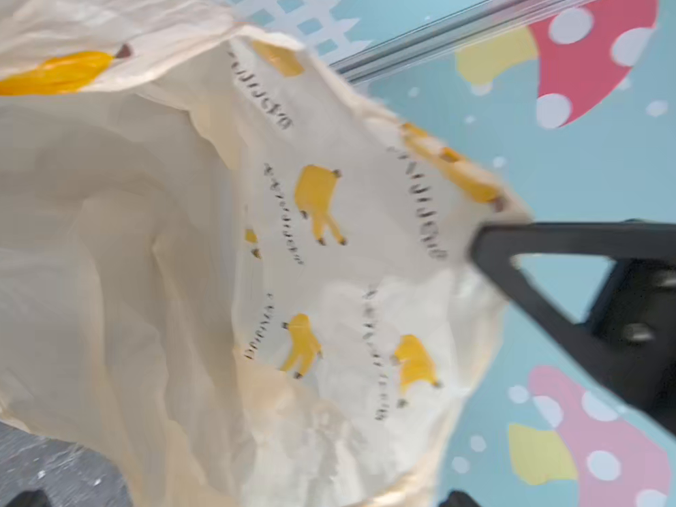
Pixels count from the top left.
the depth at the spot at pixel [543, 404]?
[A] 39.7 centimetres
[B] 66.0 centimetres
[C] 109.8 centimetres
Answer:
B
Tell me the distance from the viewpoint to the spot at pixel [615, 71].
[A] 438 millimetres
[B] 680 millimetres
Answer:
B
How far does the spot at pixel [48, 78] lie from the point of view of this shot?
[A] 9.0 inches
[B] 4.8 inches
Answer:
B
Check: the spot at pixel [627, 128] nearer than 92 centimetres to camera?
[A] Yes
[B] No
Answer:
A
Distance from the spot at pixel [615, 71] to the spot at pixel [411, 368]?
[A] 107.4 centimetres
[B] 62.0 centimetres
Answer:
B
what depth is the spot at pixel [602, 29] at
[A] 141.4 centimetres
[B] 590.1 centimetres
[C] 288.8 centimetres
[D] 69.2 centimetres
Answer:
D
